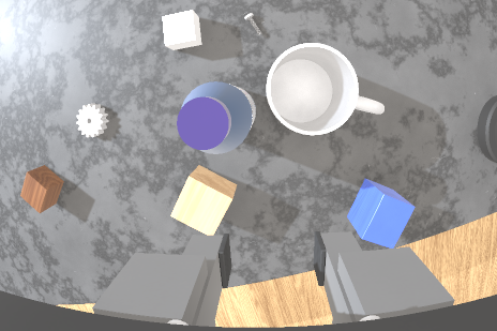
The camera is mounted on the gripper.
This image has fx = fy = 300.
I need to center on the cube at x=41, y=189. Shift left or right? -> left
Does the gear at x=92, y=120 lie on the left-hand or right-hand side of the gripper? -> left
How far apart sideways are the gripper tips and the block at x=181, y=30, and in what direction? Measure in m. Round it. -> 0.08m to the left
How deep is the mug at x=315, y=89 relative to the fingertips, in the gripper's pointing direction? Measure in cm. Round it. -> 21cm
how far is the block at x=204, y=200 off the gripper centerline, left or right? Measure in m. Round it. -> 0.06m to the left
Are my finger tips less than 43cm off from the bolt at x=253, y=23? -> yep
